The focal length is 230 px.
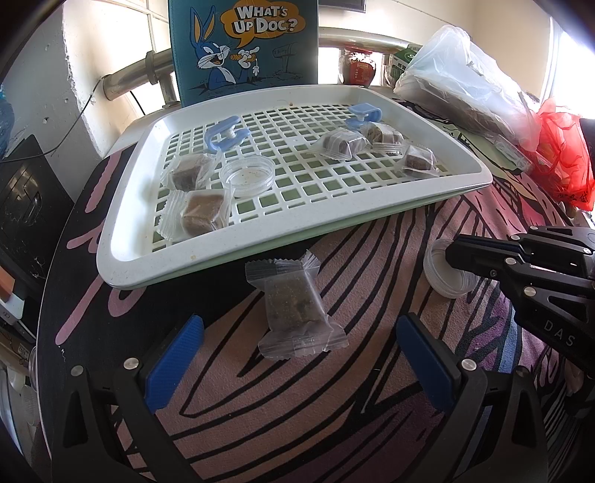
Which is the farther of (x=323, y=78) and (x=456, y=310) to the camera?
(x=323, y=78)

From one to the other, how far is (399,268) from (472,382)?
0.089 metres

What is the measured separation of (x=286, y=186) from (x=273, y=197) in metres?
0.015

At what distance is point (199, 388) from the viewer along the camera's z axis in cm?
9.1

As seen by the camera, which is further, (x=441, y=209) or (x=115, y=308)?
(x=441, y=209)

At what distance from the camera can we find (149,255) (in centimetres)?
9.4

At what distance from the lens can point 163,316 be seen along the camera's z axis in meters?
0.113

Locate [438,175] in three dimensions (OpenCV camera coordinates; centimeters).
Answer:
(10.9, -5.8, 14.9)

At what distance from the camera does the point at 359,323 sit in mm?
113

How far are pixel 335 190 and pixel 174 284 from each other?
125 millimetres

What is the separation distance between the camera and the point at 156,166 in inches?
7.32

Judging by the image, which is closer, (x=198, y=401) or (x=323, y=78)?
(x=198, y=401)

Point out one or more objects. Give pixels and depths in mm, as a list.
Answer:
- tray (260, 242): 99 mm
- wrapped snack (295, 302): 101 mm
- bench (260, 427): 81 mm

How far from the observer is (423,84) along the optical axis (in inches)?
11.82

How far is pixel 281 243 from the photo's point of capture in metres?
0.105

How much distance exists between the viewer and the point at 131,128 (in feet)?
1.029

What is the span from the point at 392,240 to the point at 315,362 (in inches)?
3.64

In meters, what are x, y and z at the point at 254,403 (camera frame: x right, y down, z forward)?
(-0.021, 0.073, 0.089)
